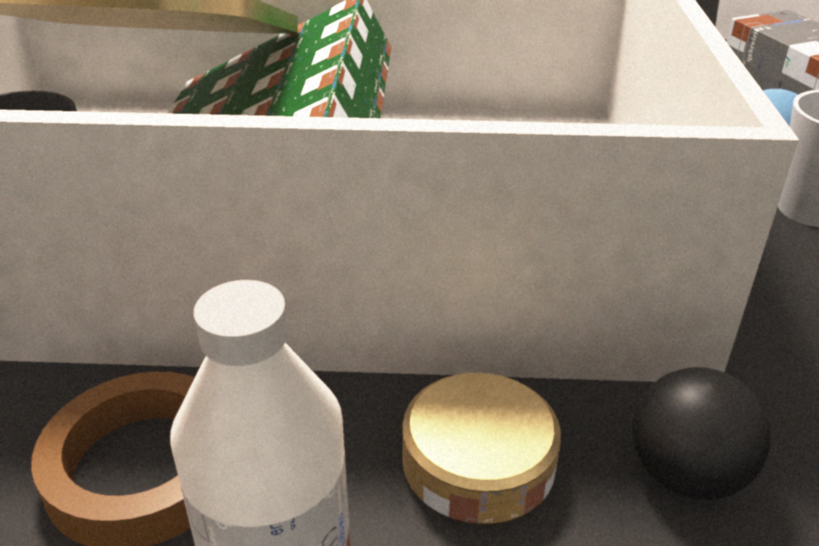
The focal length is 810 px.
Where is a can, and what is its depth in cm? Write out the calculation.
Position in the image: (480, 448)
Opposite edges: (403, 448), (559, 448)
Size in the image = 559 - 403 = 156 px
Actual size ≈ 8.2 cm
Depth = focal length * actual size / size in the image = 810 * 8.2 / 156 = 42.6 cm
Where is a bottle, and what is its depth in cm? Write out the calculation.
Position in the image: (258, 431)
Opposite edges: (174, 420), (339, 410)
Size in the image = sqrt((339 - 174)^2 + (420 - 410)^2) = 165 px
Actual size ≈ 6.0 cm
Depth = focal length * actual size / size in the image = 810 * 6.0 / 165 = 29.5 cm
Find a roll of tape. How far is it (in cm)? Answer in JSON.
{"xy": [78, 435], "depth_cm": 45.5}
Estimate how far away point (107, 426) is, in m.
0.47
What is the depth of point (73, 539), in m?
0.42
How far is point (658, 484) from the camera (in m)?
0.45
